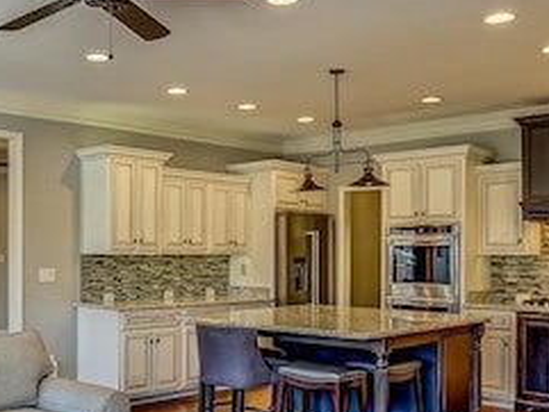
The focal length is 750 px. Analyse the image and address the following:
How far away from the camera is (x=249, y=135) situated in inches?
327

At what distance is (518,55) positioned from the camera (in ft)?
17.6

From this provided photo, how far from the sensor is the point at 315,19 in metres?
4.35

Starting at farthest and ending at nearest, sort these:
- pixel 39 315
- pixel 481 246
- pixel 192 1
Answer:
pixel 481 246, pixel 39 315, pixel 192 1

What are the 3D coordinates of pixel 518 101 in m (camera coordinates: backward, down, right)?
(-6.93, -0.85, 1.99)

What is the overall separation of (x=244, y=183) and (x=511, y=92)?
2646mm

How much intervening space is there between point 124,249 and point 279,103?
1849 millimetres

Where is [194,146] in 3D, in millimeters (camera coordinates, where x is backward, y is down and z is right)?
(-7869, -609, -854)

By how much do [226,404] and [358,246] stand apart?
2343 mm

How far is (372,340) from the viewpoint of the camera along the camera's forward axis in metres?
4.52

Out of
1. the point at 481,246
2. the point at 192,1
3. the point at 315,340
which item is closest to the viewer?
the point at 192,1

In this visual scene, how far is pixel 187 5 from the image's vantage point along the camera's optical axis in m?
4.01

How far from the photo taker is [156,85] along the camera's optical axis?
19.2 feet

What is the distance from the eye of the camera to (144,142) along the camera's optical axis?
7.35 meters

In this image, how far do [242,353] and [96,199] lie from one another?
248 centimetres

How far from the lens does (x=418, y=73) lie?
18.9 ft

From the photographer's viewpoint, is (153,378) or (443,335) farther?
(153,378)

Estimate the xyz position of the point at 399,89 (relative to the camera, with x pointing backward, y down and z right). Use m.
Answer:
(-6.29, -0.89, 0.94)

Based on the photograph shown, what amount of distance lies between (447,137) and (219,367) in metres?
3.99

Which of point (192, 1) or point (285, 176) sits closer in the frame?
point (192, 1)

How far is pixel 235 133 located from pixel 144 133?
117 centimetres

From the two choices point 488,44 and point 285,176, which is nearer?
point 488,44

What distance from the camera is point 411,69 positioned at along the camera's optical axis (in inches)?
221
